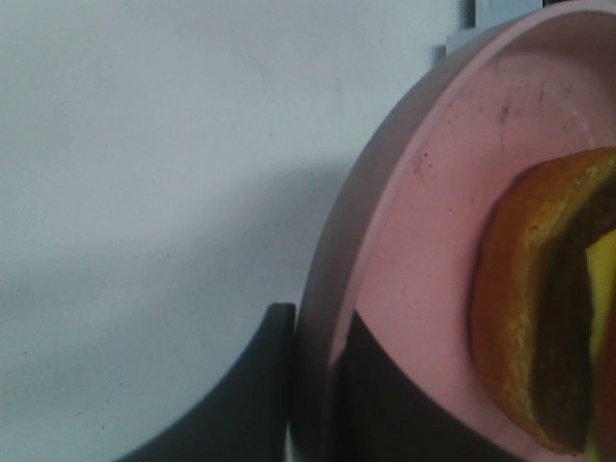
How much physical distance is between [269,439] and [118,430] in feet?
0.811

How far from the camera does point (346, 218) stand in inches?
3.79

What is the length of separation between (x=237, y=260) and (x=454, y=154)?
0.194 metres

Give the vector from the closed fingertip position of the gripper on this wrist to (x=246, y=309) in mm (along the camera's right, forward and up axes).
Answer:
(-40, 192, -32)

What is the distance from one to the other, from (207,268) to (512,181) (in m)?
0.195

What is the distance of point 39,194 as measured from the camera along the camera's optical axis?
238 millimetres

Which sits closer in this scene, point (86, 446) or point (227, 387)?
point (227, 387)

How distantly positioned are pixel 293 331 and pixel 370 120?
27.8 cm

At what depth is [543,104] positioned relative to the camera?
0.149 metres

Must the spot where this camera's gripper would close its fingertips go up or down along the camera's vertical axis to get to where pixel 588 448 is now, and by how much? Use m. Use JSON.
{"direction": "down", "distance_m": 0.028}

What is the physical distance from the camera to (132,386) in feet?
0.899

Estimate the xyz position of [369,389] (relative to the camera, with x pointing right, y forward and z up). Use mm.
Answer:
(10, 78, -29)

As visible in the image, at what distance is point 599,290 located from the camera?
0.400 feet

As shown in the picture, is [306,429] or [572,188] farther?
[572,188]

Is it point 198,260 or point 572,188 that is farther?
point 198,260

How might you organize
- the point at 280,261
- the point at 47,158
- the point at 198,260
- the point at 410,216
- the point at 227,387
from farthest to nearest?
1. the point at 280,261
2. the point at 198,260
3. the point at 47,158
4. the point at 410,216
5. the point at 227,387

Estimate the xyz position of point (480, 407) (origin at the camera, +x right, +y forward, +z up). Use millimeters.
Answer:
(54, 152, -61)

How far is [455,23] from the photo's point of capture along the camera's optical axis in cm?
38.5

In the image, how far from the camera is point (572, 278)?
12.7cm

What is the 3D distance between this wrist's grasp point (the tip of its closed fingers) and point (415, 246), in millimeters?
39

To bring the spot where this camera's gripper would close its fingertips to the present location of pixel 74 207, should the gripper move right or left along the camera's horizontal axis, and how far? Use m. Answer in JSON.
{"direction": "left", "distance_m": 0.119}

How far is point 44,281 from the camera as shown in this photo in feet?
0.798

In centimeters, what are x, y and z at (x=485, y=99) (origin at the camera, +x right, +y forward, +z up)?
(5.0, 13.6, 3.2)

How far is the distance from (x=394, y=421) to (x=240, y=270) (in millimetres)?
244

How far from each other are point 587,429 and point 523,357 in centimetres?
2.2

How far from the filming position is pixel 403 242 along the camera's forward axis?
0.131 metres

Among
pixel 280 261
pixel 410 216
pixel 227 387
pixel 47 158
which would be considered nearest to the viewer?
pixel 227 387
